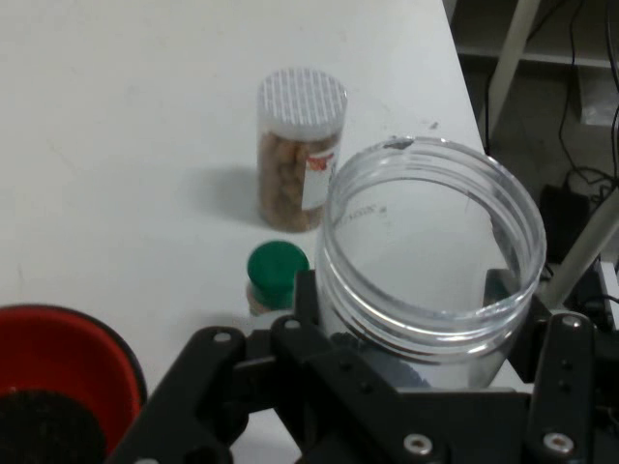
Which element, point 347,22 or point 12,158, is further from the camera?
point 347,22

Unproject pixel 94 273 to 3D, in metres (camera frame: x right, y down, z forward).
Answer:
(-0.164, 0.032, 0.445)

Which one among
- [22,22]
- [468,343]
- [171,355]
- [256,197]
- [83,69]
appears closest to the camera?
[468,343]

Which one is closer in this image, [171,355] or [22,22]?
[171,355]

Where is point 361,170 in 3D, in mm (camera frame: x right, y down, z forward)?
(15, -19, 179)

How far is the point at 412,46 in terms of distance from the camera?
67.8 centimetres

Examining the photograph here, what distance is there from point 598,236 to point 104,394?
811mm

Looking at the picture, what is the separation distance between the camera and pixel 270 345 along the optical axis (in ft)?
0.48

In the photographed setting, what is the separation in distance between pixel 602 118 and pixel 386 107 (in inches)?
42.76

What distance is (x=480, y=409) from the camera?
114 mm

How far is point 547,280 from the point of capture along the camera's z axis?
3.703 ft

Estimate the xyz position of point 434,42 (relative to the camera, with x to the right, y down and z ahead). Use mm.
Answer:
(145, -221, 687)

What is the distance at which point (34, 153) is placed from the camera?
523 mm

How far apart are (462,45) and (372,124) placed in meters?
0.81

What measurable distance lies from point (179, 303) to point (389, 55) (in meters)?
0.39

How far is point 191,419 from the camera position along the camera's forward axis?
109 millimetres

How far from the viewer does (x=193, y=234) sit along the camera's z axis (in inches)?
18.72

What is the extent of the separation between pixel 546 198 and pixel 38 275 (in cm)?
108.4

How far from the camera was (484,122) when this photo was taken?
1372 mm

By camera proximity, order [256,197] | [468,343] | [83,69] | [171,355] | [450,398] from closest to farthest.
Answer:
[450,398], [468,343], [171,355], [256,197], [83,69]

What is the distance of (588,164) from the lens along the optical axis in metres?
1.38

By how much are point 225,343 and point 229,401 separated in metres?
0.01

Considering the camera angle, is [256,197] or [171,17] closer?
[256,197]
